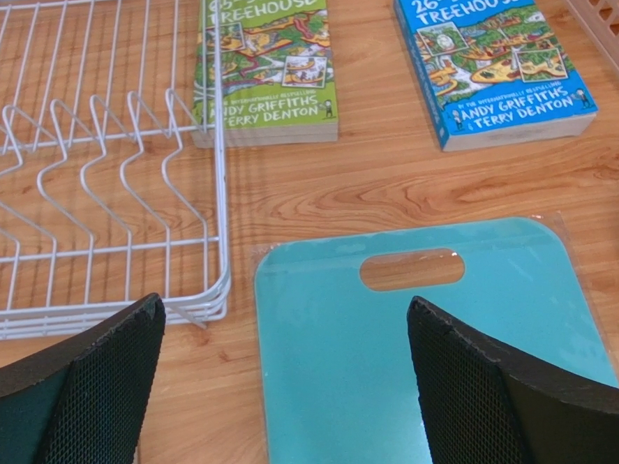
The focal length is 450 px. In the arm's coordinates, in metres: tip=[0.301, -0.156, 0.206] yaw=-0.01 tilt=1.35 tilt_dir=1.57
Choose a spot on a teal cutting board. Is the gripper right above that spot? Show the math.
Teal cutting board: pixel (344, 423)
Spot straight below the gripper: (296, 402)
Error right in the image ≈ 0.034 m
Error up in the image ≈ -0.014 m
Image right, in the arm's axes = (cos(yaw), sin(yaw)) = (cos(-0.01), sin(-0.01)) = (1.000, -0.010)
Image up, in the arm's axes = (-sin(yaw), cos(yaw)) = (0.010, 1.000)
Move = error right · image right + error up · image up = 0.034 · (1.000, -0.010) + (-0.014) · (0.010, 1.000) = (0.034, -0.014) m
New position = tip + move = (0.301, -0.156) + (0.034, -0.014) = (0.335, -0.170) m
Distance to move = √(0.034² + (-0.014)²) = 0.037 m
Lined up (within 0.02 m)? 0.037 ≥ 0.02, so no
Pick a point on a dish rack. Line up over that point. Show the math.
Dish rack: pixel (31, 205)
Spot straight below the gripper: (296, 402)
Error right in the image ≈ -0.236 m
Error up in the image ≈ 0.164 m
Image right, in the arm's axes = (cos(yaw), sin(yaw)) = (cos(-0.01), sin(-0.01)) = (1.000, -0.010)
Image up, in the arm's axes = (-sin(yaw), cos(yaw)) = (0.010, 1.000)
Move = error right · image right + error up · image up = -0.236 · (1.000, -0.010) + 0.164 · (0.010, 1.000) = (-0.234, 0.166) m
New position = tip + move = (0.301, -0.156) + (-0.234, 0.166) = (0.067, 0.010) m
Distance to move = √((-0.234)² + 0.166²) = 0.287 m
Lined up before moving (within 0.02 m)? 0.287 ≥ 0.02, so no
